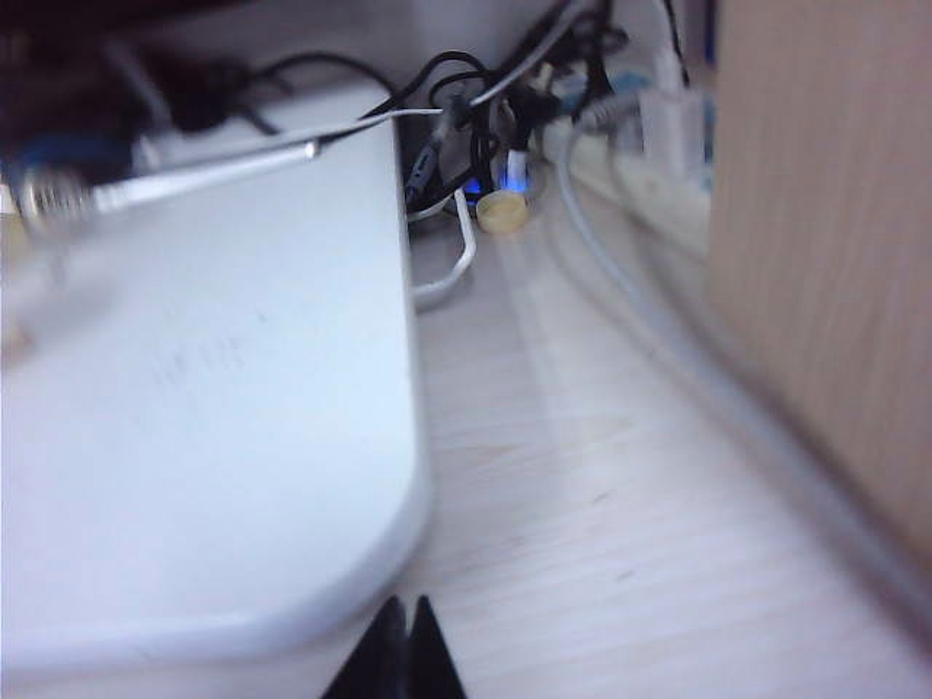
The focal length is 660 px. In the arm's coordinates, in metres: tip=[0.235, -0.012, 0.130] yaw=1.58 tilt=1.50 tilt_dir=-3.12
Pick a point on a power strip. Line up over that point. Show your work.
Power strip: pixel (641, 185)
Going straight down, the gripper lands: below the picture
Offset right in the picture ≈ 0.084 m
Offset up in the picture ≈ 0.307 m
Picture right, in the arm's axes = (cos(yaw), sin(yaw)) = (cos(1.58), sin(1.58)) = (-0.009, 1.000)
Picture up, in the arm's axes = (-sin(yaw), cos(yaw)) = (-1.000, -0.009)
Move = offset right * picture right + offset up * picture up = 0.084 * (-0.009, 1.000) + 0.307 * (-1.000, -0.009) = (-0.308, 0.081) m
Goal = tip + move = (0.235, -0.012) + (-0.308, 0.081) = (-0.073, 0.069) m
Length of the move = sqrt((-0.308)^2 + 0.081^2) = 0.318 m
Lined up before moving (within 0.02 m)? 0.318 >= 0.02, so no
